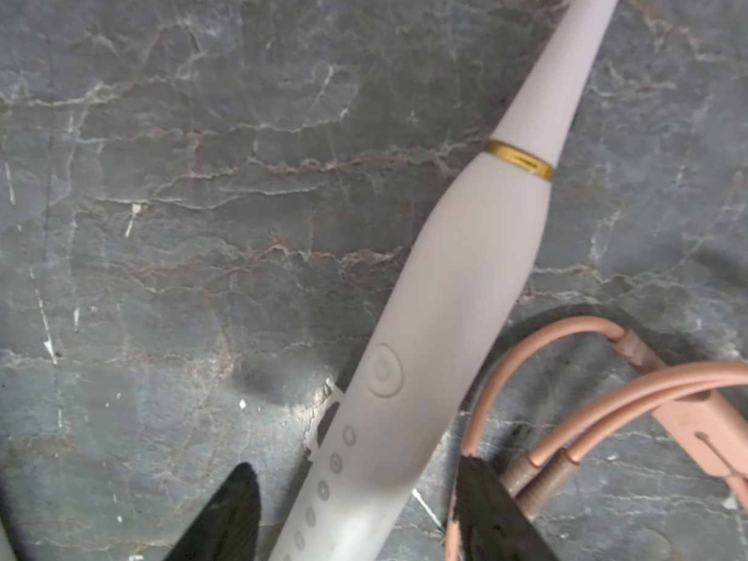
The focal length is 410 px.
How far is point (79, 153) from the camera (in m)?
0.10
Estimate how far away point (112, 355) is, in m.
0.11
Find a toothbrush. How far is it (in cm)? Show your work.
Pixel: (471, 258)
Edges: (411, 254), (512, 306)
Span in the image = sqrt((512 - 411)^2 + (306 - 254)^2) = 114 px
True span ≈ 2.3 cm
Depth = focal length * true span / span in the image = 410 * 2.3 / 114 = 8.3 cm
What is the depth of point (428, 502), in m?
0.12
